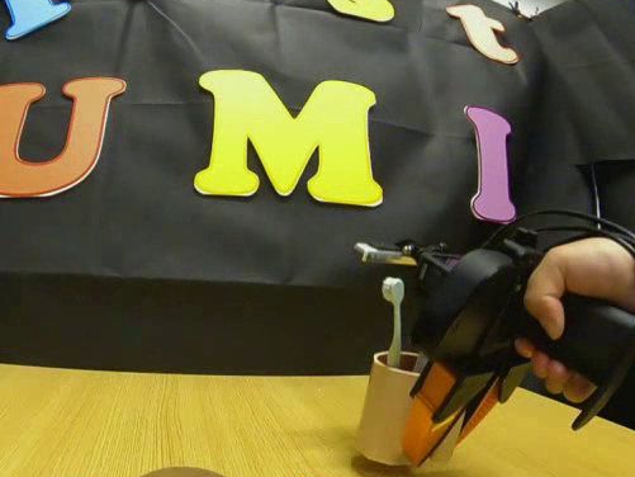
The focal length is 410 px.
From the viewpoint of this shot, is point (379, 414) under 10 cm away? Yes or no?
No.
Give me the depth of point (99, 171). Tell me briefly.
Around 59.7 cm.
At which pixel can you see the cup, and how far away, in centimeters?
(383, 409), 31.8 cm
